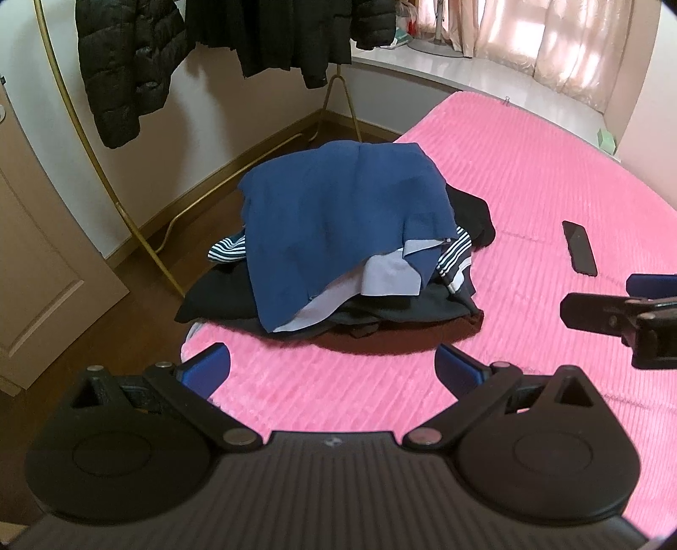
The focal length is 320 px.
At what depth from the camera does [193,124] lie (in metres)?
1.109

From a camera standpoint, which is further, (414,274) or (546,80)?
(546,80)

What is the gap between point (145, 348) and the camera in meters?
1.009

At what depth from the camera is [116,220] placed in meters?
1.073

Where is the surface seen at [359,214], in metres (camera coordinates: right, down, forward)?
(0.027, -0.075, 0.379)

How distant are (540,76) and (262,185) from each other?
179.0 centimetres

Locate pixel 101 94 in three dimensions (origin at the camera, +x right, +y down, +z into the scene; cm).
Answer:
(-44.2, -33.8, 38.5)

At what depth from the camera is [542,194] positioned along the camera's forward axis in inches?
25.14

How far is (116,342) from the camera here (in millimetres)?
1021

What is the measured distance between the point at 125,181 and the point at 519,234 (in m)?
1.348

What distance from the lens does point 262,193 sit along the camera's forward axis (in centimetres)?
46.0

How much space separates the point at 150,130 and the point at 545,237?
1.349m

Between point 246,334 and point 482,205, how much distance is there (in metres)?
0.518

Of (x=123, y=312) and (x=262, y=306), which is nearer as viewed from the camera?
(x=262, y=306)

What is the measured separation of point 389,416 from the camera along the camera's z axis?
0.402m

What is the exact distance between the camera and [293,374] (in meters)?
0.446

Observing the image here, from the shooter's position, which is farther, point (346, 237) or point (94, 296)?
point (94, 296)

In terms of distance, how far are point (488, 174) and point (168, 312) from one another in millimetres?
1185

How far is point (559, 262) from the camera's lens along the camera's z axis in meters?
0.524

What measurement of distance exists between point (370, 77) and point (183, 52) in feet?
3.324

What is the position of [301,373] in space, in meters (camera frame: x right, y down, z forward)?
(-0.053, 0.145, 0.446)
